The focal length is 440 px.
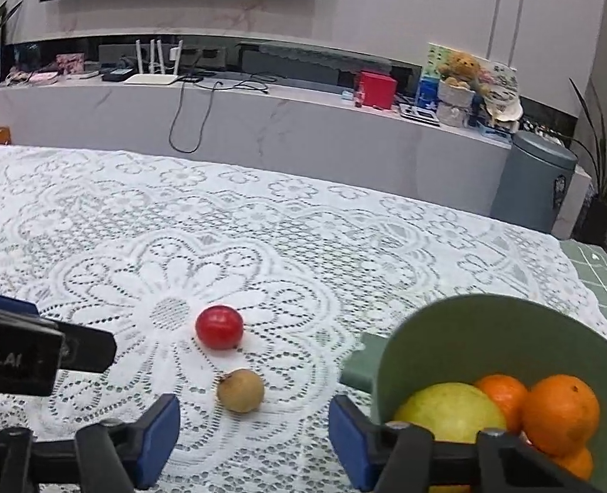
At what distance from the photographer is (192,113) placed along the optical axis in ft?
5.146

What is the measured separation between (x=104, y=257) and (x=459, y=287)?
334mm

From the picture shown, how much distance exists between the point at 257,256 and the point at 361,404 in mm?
181

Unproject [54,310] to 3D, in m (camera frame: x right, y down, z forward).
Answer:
(-0.189, 0.045, 0.296)

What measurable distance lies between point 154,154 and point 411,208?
4.441 feet

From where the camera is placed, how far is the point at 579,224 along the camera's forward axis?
1.662 meters

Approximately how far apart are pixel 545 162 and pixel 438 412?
1.358 m

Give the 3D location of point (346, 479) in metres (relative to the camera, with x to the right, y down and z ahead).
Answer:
(0.026, 0.127, 0.218)

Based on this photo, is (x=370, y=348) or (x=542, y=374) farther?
(x=542, y=374)

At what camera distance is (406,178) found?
1.614m

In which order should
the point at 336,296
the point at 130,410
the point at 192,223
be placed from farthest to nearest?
1. the point at 192,223
2. the point at 336,296
3. the point at 130,410

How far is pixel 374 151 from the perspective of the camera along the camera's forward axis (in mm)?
1582

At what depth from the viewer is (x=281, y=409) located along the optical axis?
0.839 ft

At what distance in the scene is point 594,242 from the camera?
166.1 centimetres

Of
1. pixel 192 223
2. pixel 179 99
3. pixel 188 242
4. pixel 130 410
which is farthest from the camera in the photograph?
pixel 179 99

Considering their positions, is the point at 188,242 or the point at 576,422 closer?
the point at 576,422

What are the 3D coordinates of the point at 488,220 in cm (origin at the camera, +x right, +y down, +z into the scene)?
(25.6, -4.1, 57.1)

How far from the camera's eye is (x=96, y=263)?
0.357 meters

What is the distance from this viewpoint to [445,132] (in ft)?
4.973

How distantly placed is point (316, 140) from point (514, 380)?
1426 mm

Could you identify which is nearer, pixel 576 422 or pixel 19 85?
pixel 576 422

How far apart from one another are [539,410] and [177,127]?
1.614 metres

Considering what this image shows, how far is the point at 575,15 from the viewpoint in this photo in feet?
4.660
